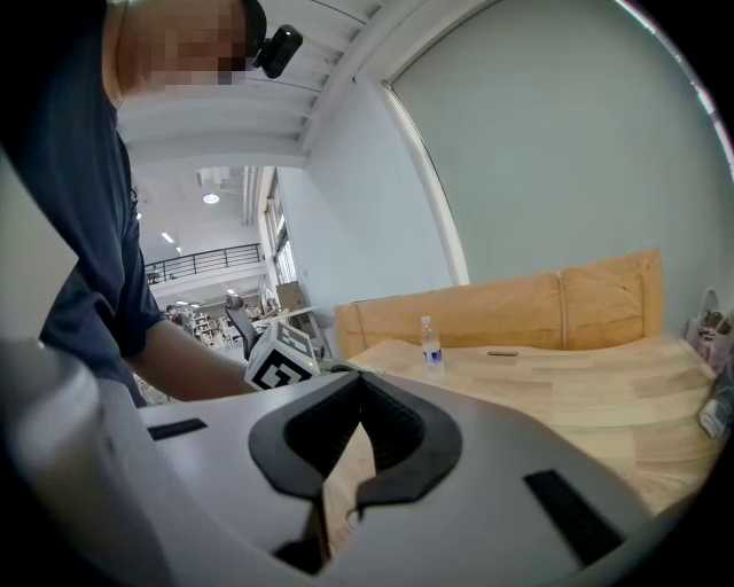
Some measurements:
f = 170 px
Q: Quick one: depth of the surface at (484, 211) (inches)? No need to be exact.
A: 30
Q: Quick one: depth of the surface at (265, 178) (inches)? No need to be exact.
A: 157
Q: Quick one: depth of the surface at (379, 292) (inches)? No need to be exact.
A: 49
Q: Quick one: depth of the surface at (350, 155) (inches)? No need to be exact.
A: 46
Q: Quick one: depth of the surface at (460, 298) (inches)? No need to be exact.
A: 29
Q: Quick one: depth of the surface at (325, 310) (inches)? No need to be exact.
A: 83
